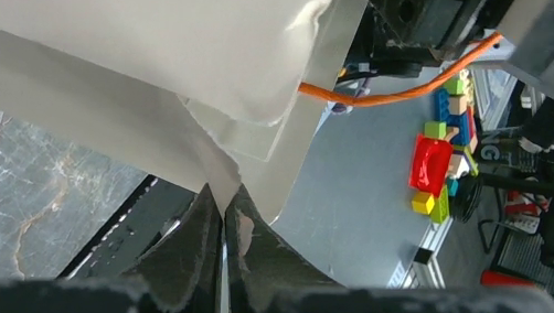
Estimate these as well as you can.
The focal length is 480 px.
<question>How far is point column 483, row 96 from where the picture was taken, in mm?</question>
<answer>1024 millimeters</answer>
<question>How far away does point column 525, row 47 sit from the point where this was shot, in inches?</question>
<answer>5.3 inches</answer>
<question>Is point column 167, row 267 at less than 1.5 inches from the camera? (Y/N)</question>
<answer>N</answer>
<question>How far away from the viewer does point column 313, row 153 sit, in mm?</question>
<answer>586 millimeters</answer>
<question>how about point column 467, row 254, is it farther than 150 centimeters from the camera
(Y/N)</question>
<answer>Y</answer>
